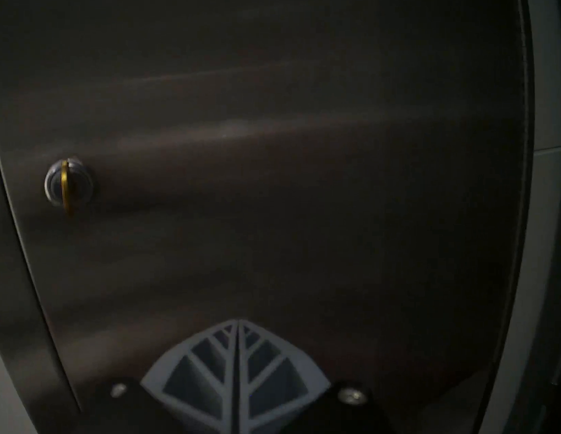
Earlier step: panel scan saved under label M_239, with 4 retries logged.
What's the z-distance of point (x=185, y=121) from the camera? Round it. Roughly 15 centimeters from the viewpoint.
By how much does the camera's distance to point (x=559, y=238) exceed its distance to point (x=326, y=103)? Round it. Depth difference is 22 centimeters.
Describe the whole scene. A dark, brushed-metal panel or door fills most of the view, with a small round silver fitting with a yellowish strip on its left side. Pale ribbed gripper fingers point up from the bottom edge, and lighter surfaces show at the right. The lighting is dim.
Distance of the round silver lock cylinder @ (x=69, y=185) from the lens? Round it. That's 13 centimeters.
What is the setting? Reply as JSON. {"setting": "close view of a large, dark metallic panel or door", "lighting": "dim"}
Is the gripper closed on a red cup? No, the gripper's pale ribbed fingers aren't holding a cup.
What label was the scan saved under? M_239
